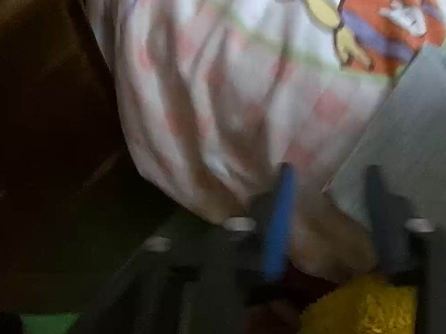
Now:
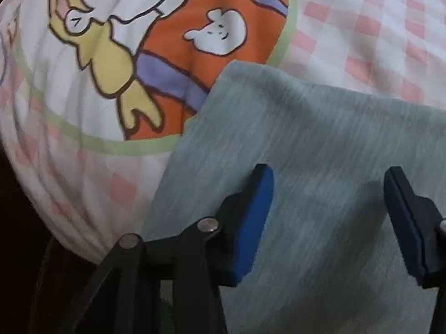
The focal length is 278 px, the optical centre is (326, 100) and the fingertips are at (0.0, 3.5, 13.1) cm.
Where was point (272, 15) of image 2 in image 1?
[435, 21]
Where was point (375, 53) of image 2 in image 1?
out of view
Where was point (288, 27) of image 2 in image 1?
out of view
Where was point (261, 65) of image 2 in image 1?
[445, 53]
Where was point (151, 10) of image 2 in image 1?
out of view
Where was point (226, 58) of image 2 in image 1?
[418, 39]
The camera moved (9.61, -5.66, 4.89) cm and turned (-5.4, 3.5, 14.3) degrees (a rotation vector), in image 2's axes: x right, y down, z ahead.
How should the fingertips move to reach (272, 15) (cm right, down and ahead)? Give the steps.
In image 1: (435, 21)
Lens distortion: too large to triangulate
Depth by eye ≈ 17.1 cm
Right of the camera ≈ -3.5 cm
Down from the camera ≈ -5.5 cm
Offset = (right, down, depth) - fingertips = (-3.5, -5.5, 17.1) - (0.0, 3.5, 13.1) = (-3.5, -9.0, 4.0) cm
Between the fingers? no
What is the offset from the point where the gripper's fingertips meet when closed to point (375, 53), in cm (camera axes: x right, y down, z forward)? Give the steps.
In image 1: out of view, so can't triangulate
Depth by eye ≈ 17.1 cm
Right of the camera = (x - centre x) · depth / focal length = (375 - 326) · 17.1 / 278 = 3.0 cm
Down from the camera = (y - centre y) · depth / focal length = (53 - 100) · 17.1 / 278 = -2.9 cm
Offset = (right, down, depth) - fingertips = (3.0, -2.9, 17.1) - (0.0, 3.5, 13.1) = (3.0, -6.4, 4.0) cm
Between the fingers? no
